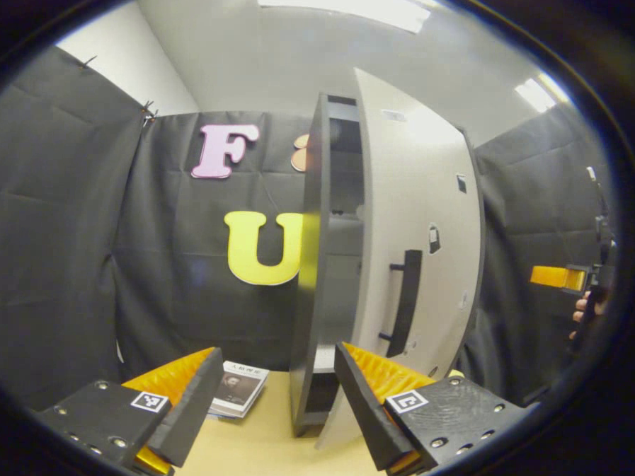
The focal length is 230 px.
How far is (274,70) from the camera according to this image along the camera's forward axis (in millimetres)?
1693

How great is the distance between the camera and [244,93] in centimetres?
202.6

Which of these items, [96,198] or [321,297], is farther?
[96,198]

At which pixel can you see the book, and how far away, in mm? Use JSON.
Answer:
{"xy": [238, 397], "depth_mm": 461}

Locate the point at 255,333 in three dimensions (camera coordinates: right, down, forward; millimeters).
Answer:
(-236, 441, 814)

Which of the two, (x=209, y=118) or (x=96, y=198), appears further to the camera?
(x=209, y=118)

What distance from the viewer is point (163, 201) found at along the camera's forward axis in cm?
79.3

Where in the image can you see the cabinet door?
(418, 218)

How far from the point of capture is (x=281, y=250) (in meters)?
0.862

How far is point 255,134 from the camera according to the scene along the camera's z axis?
94.4 cm

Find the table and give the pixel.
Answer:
(265, 455)

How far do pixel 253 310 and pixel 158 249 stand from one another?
48.5 centimetres

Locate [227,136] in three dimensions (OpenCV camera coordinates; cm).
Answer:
(-40.7, -55.6, 91.5)

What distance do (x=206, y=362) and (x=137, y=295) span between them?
92.1 cm

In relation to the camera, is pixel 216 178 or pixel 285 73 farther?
pixel 285 73

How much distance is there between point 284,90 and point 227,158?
186.1 centimetres

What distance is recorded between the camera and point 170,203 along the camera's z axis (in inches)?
31.52

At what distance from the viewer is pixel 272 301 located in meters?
0.829

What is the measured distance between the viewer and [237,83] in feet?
6.039

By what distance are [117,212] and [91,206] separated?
0.150 metres
